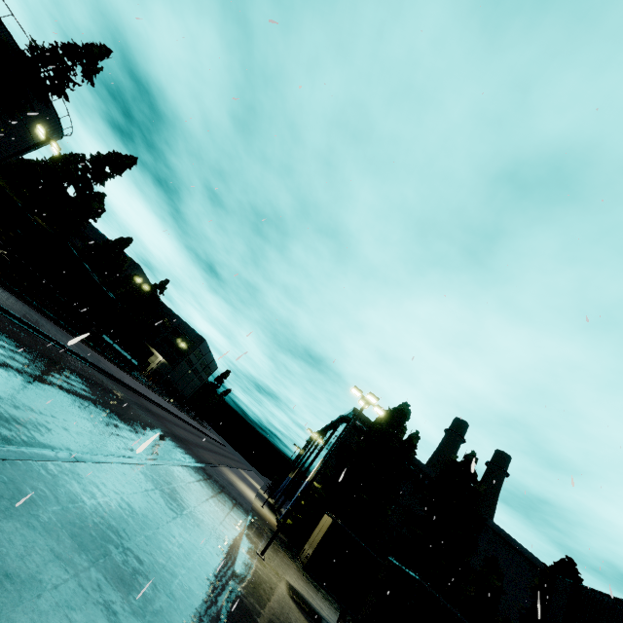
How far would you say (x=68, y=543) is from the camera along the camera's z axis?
5.14m

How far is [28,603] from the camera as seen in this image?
12.2 ft

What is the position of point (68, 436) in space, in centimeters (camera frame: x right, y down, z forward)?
(-752, 387, 965)

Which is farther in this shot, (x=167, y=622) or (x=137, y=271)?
(x=137, y=271)

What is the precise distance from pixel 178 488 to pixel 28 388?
273 inches

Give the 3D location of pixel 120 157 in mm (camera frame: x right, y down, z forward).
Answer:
(-21243, -17135, 34594)

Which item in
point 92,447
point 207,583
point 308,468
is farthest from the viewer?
point 308,468

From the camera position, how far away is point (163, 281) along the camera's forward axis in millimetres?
55469

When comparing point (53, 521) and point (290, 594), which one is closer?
point (53, 521)

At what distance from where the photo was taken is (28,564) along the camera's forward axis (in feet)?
13.8

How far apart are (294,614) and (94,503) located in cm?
996

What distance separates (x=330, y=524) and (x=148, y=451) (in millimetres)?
9899

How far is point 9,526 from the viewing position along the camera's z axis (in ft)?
14.7

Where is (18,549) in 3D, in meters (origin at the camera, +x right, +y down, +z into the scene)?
(-4.01, 3.25, 4.25)

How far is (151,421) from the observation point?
2505 centimetres

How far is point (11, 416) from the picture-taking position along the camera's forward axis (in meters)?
7.89

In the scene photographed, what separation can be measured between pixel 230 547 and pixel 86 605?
9.18 metres

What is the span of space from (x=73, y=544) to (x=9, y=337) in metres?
12.8

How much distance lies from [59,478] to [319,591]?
20.6 m

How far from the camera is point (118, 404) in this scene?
20.3 meters

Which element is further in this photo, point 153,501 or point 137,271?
point 137,271

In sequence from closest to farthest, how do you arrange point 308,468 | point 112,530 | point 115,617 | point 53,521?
point 115,617
point 53,521
point 112,530
point 308,468

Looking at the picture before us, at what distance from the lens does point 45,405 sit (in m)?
10.3
